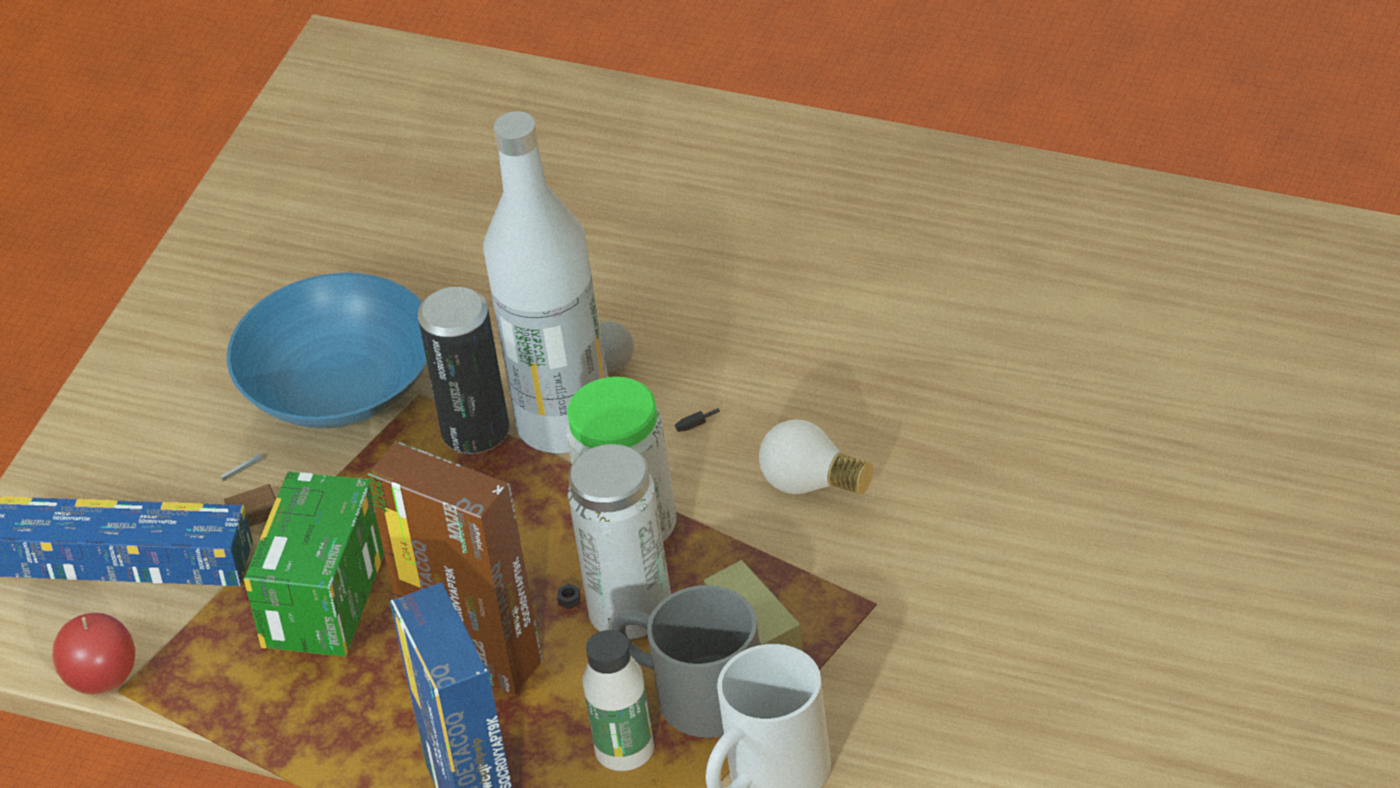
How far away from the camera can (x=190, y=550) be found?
3.314 metres

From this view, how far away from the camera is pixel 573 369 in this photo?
3.345 metres

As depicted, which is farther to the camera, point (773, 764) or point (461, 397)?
point (461, 397)

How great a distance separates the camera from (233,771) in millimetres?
4352

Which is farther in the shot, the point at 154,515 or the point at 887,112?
the point at 887,112

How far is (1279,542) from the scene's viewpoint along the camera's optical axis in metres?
3.265

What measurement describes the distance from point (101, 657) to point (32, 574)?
15.3 centimetres

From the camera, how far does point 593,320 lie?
10.951ft

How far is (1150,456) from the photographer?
131.49 inches

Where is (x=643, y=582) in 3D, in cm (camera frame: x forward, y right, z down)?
(321.4, -4.1, 13.6)

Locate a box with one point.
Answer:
(123, 541)

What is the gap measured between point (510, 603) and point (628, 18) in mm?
2012

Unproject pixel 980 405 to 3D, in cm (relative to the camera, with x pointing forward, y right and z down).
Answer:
(339.6, 21.4, 0.9)

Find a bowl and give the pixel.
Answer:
(328, 349)

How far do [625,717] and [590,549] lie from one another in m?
0.134

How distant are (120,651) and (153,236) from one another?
1725mm

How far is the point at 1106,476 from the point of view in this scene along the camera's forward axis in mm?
3330

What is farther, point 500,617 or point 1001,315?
point 1001,315

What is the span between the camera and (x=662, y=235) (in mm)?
3567
